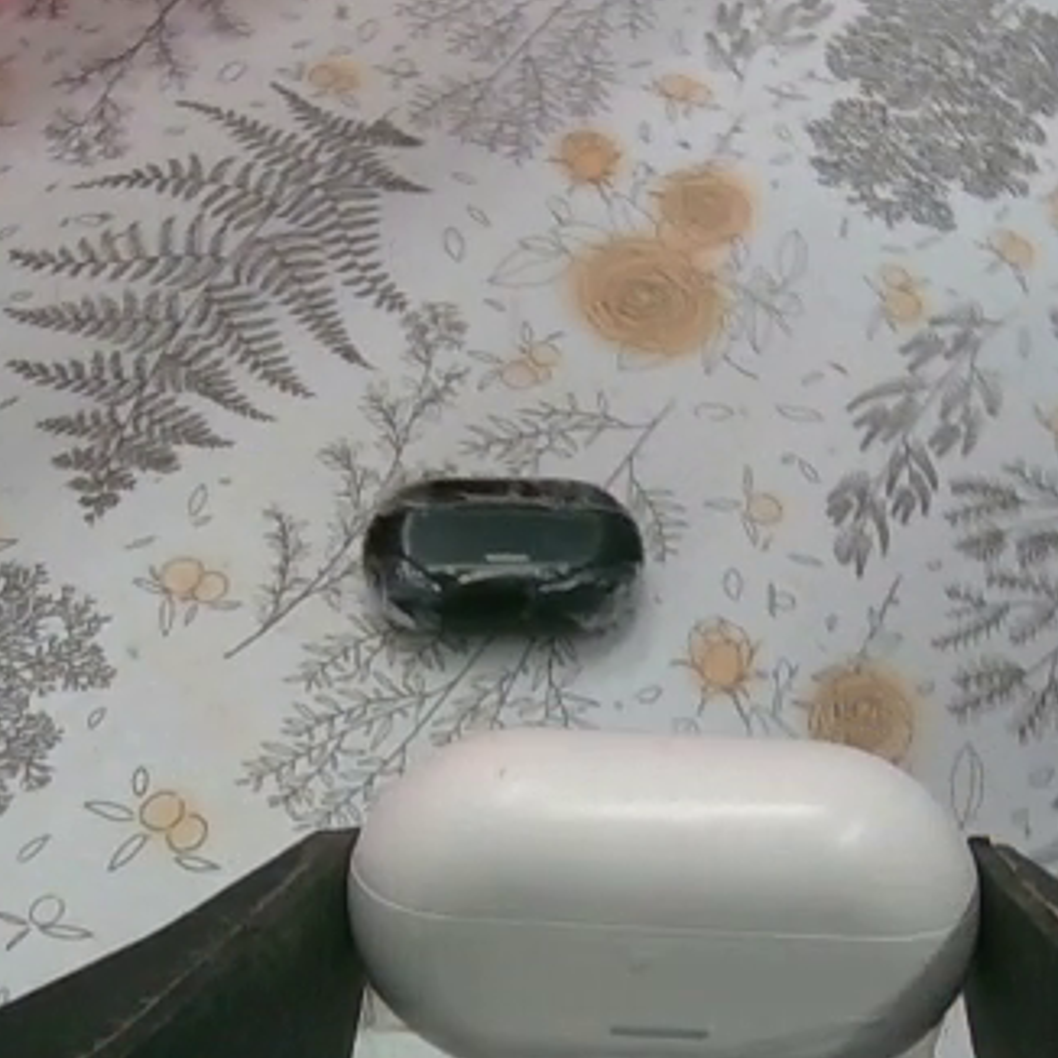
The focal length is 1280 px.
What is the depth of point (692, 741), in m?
0.135
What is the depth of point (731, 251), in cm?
38.1
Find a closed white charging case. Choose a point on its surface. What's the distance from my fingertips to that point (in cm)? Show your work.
Where the fingertips would meet: pixel (667, 870), depth: about 14.9 cm
Closed white charging case: pixel (660, 900), depth: about 12.5 cm
Ahead = object depth - fingertip depth = 12.5 - 14.9 = -2.4 cm
Right of the fingertips: about 0.0 cm
Down from the fingertips: about 0.0 cm
Straight-line distance = sqrt(ahead^2 + right^2 + down^2) = sqrt((-2.4)^2 + 0.0^2 + 0.0^2) = 2.4 cm
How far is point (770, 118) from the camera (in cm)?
40.7
